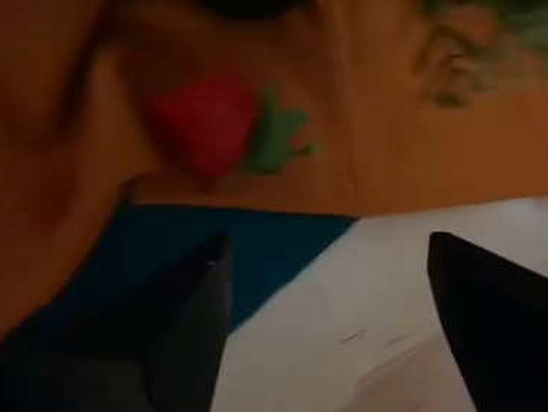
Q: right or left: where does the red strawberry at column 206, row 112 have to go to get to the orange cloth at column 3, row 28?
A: Left.
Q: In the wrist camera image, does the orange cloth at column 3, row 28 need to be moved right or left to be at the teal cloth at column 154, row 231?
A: Right.
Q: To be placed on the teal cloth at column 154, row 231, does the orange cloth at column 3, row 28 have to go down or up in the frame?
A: Down.
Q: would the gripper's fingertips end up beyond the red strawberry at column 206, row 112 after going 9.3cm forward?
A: Yes.
